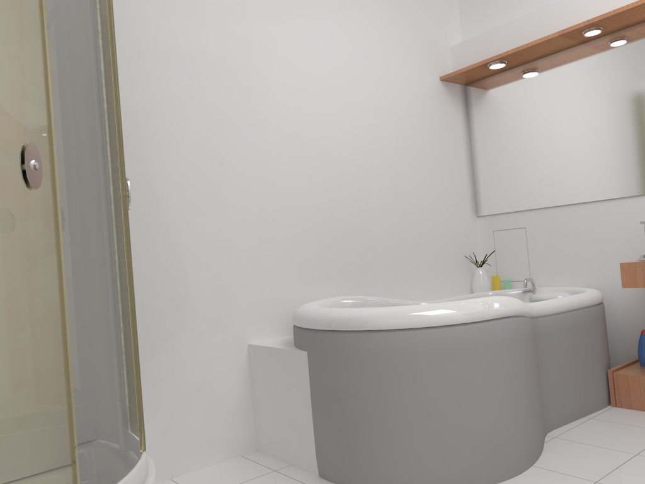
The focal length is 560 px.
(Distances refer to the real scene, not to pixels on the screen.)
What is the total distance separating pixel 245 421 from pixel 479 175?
221 cm

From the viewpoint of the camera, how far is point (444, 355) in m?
1.96

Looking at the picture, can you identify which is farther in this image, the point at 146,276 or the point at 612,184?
the point at 612,184

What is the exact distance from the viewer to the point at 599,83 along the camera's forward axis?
3.07m

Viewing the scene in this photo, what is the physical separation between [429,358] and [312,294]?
0.97 meters

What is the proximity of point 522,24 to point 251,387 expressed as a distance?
2554mm

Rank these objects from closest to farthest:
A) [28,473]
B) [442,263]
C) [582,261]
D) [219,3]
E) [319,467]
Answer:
1. [28,473]
2. [319,467]
3. [219,3]
4. [582,261]
5. [442,263]

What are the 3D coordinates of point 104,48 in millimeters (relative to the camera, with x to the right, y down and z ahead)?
(-765, -679, 1958)

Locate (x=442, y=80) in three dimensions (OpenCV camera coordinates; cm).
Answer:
(77, -104, 360)

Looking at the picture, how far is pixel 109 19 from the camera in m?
1.75

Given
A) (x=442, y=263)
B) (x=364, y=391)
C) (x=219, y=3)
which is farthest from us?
(x=442, y=263)

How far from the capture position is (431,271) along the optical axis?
3403 millimetres

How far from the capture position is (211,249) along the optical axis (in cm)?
249

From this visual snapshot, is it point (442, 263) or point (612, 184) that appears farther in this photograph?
point (442, 263)

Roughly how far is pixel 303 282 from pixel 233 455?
86cm

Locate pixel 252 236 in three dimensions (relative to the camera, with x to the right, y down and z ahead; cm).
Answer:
(-33, -3, 263)

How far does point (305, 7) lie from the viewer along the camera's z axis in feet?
9.63

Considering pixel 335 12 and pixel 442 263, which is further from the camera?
pixel 442 263

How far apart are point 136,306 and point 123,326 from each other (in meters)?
0.32

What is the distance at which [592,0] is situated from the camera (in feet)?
9.70

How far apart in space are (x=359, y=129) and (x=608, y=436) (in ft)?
6.28

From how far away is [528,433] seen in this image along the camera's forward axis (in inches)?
83.4

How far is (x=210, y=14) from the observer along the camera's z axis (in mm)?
2573
